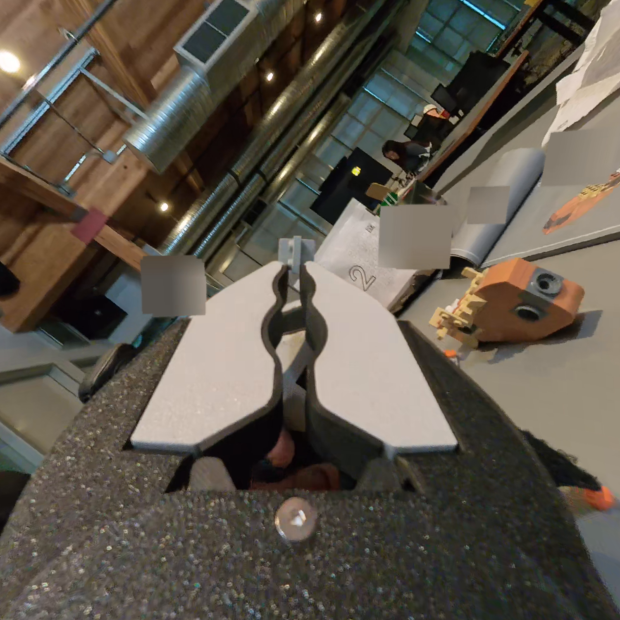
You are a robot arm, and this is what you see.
Operator: Depth ordering question: point (509, 460) in front of point (544, 88) relative to the camera?
Robot: Yes.
Operator: Point (482, 441) and point (67, 373): which is further from the camera? Answer in a sentence.
Robot: Point (67, 373) is the farther one.
Operator: Find the distance between point (482, 441) and point (544, 88). Answer in m. Answer in a sentence.
Robot: I get 0.722 meters.
Operator: From this vantage point, how far off is point (3, 373), in m? Tell me briefly.
Robot: Estimated at 2.419 meters.
Operator: What distance is there between point (67, 373) and point (338, 273), in m? Answer in a sentence.
Robot: The distance is about 3.408 meters.
Operator: does point (86, 459) sit closer to the lens than point (338, 273) does
Robot: Yes.
